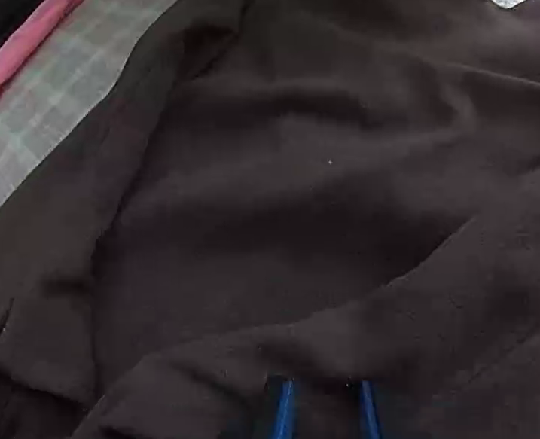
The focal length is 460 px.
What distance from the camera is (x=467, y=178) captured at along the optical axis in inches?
6.01

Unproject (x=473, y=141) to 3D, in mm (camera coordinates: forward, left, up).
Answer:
(160, -75, 31)

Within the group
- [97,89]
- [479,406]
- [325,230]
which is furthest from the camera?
[97,89]

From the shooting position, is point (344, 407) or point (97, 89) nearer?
point (344, 407)

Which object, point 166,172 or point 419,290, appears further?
point 166,172

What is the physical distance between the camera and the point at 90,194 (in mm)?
176

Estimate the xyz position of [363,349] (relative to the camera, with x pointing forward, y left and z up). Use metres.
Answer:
(0.128, -0.027, -0.038)

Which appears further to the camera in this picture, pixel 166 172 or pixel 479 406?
pixel 166 172

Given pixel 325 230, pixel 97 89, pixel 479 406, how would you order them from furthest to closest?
pixel 97 89
pixel 325 230
pixel 479 406

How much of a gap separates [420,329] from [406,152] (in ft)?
0.216

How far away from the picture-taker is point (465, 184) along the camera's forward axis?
15.2 cm

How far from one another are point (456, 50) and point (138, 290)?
0.163 m

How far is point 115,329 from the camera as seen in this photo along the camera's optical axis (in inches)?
6.39

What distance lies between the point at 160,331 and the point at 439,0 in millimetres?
189

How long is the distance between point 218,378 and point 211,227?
57mm

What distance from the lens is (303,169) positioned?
0.545 feet

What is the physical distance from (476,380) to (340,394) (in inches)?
1.64

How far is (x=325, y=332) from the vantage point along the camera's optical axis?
5.19 inches

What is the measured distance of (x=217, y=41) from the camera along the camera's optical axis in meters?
0.210

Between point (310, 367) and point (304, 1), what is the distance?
0.173 m

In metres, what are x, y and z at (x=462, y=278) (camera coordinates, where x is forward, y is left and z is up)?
(0.129, -0.057, -0.017)

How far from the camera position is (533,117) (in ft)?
0.525

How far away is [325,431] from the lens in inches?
4.83
